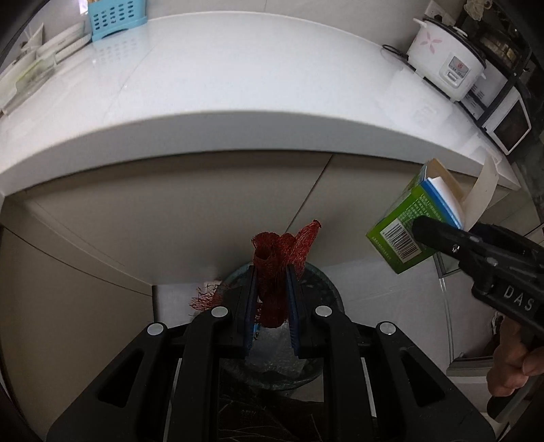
**Question:** The spot at pixel column 256, row 360 to the box seen at column 408, row 222, how far, in inches? Use a full sentence.
**Answer:** Going straight from the spot at pixel column 256, row 360 to the box seen at column 408, row 222 covers 17.5 inches.

**Question:** Work out how far the box seen at column 408, row 222 is from the camera's viewpoint. Report lengths in inches. Use a full sentence.
**Answer:** Measured from the camera, the box seen at column 408, row 222 is 5.1 inches away.

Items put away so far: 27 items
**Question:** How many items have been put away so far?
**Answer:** 27 items

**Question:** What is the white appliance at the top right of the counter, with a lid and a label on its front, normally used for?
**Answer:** Cooking food, such as rice

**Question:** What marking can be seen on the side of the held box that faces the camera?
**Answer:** It has a barcode printed on a white patch.

**Question:** Work out how far the spot at pixel column 309, row 121 is from the camera's viewpoint. Report lengths in inches. Use a full sentence.
**Answer:** From the lens, the spot at pixel column 309, row 121 is about 5.4 inches away.

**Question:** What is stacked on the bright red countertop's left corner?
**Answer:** The countertop is white, not red

